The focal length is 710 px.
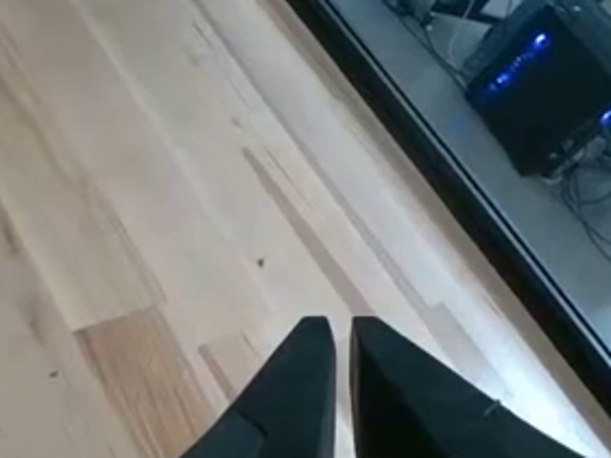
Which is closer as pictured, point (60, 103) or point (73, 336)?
point (73, 336)

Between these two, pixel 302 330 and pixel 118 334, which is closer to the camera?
pixel 302 330

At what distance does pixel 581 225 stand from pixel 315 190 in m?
2.71

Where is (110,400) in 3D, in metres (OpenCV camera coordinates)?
(-0.065, 0.057, 0.232)

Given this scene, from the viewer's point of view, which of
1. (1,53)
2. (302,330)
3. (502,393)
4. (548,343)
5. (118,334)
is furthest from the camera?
(548,343)

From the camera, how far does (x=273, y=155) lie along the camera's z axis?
371mm

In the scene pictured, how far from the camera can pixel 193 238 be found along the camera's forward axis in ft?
0.98

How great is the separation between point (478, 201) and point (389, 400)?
0.37m

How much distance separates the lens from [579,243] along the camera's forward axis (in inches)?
107.84

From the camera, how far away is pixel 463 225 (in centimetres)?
44.0

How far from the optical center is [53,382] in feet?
0.73

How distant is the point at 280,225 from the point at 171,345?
0.10 metres

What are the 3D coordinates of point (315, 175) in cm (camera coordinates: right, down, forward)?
(0.5, -2.9, 38.2)

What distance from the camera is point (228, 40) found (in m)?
0.42

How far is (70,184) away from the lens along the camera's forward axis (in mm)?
278

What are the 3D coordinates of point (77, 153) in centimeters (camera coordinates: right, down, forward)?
(-9.5, -3.1, 29.0)

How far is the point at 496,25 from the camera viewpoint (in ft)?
9.90

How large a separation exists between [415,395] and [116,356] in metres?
0.18

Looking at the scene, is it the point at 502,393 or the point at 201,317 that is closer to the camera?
the point at 201,317

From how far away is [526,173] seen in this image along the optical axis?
2.84 meters

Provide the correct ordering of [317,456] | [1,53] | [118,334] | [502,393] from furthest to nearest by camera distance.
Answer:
[502,393] > [1,53] > [118,334] > [317,456]

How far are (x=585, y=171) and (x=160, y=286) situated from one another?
9.935 ft

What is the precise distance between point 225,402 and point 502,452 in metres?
0.20
